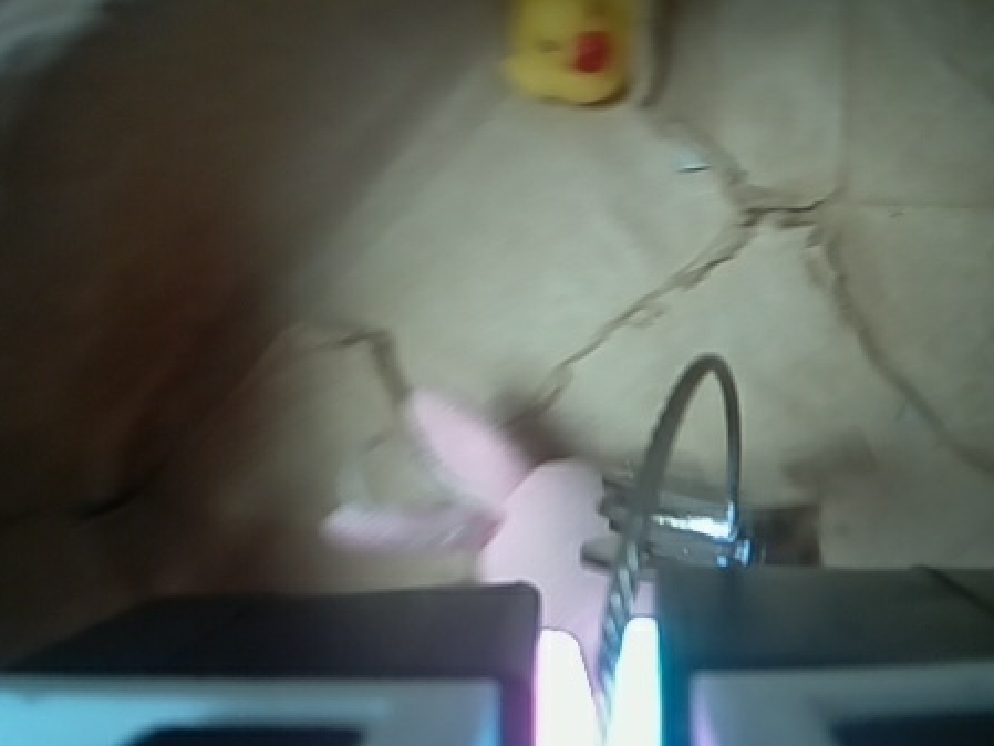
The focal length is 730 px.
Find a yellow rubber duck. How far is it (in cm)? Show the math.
Pixel: (572, 12)
Edges: (510, 24), (631, 38)
Apparent size = sqrt((631 - 510)^2 + (38 - 24)^2) = 122 px
Physical size: about 2.9 cm
Depth = focal length * physical size / apparent size = 730 * 2.9 / 122 = 17.4 cm
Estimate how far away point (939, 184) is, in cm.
16.1
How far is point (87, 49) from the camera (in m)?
0.136
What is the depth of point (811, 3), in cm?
16.5
